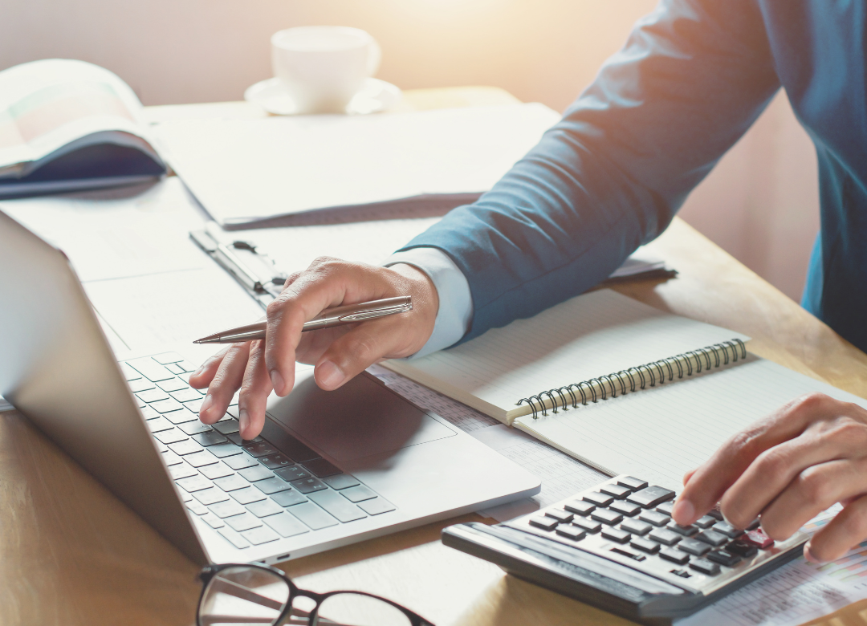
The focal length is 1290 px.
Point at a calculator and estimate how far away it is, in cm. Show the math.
Position in the image: (627, 550)
Endpoints: (442, 538), (795, 556)
Size in pixels = √((795 − 442)² + (556 − 538)²) = 353 px
Real size ≈ 15.5 cm
Depth = focal length × real size / size in pixels = 1290 × 15.5 / 353 = 56.6 cm
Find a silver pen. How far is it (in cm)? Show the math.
Position in the image: (318, 320)
Endpoints: (193, 343), (412, 302)
Size in pixels = √((412 − 193)² + (343 − 302)²) = 223 px
Real size ≈ 12.2 cm
Depth = focal length × real size / size in pixels = 1290 × 12.2 / 223 = 70.6 cm
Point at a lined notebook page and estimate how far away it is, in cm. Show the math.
Position in the image: (559, 349)
Endpoints: (396, 370), (744, 336)
Size in pixels = √((744 − 396)² + (370 − 336)²) = 350 px
Real size ≈ 21.3 cm
Depth = focal length × real size / size in pixels = 1290 × 21.3 / 350 = 78.5 cm
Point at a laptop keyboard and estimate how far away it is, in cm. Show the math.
Position in the image: (242, 467)
Endpoints: (120, 366), (349, 522)
Size in pixels = √((349 − 120)² + (522 − 366)²) = 277 px
Real size ≈ 13.4 cm
Depth = focal length × real size / size in pixels = 1290 × 13.4 / 277 = 62.4 cm
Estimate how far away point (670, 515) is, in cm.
58.3
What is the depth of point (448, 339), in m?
0.773
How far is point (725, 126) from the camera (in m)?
0.945
